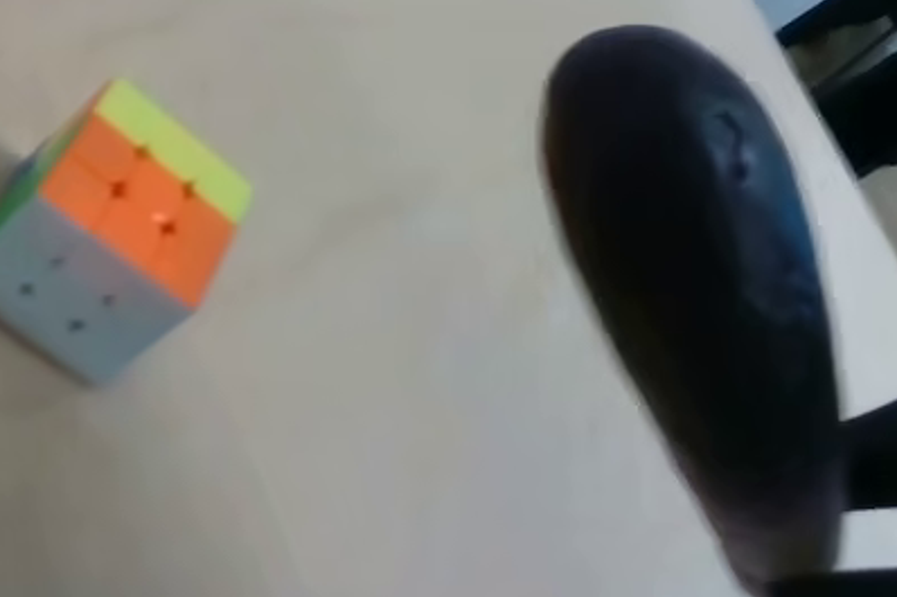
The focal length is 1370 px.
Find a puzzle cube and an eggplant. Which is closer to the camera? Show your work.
Puzzle cube: at (98, 253), depth ≈ 37.4 cm
Eggplant: at (668, 163), depth ≈ 22.5 cm
Comparison: 22.5 < 37.4
Answer: eggplant
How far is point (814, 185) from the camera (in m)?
0.81
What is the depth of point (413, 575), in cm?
45.6
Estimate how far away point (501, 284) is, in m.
0.57
